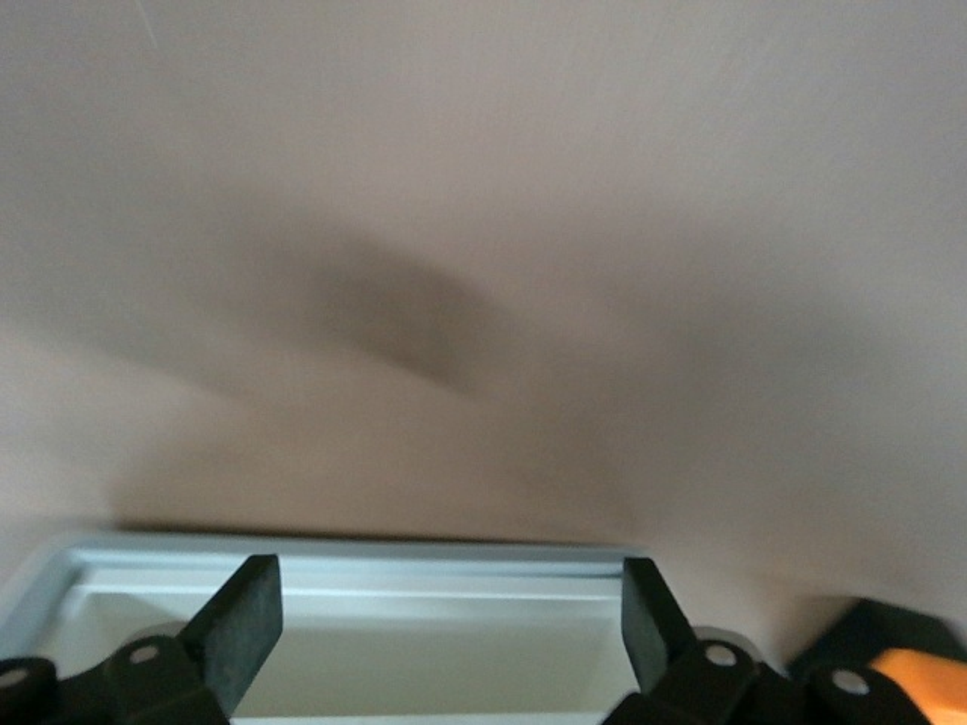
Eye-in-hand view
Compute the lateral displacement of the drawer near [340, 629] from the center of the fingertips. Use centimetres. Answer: To be in line with the drawer near [340, 629], the fingertips should slide 6.0 centimetres left.
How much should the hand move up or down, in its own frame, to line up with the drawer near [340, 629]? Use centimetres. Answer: In the tool frame, the vertical correction needed to align with the drawer near [340, 629] is 7.1 centimetres down.
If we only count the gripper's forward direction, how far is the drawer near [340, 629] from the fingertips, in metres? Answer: The forward distance from the fingertips along the gripper's pointing direction to the drawer near [340, 629] is 0.107 metres.
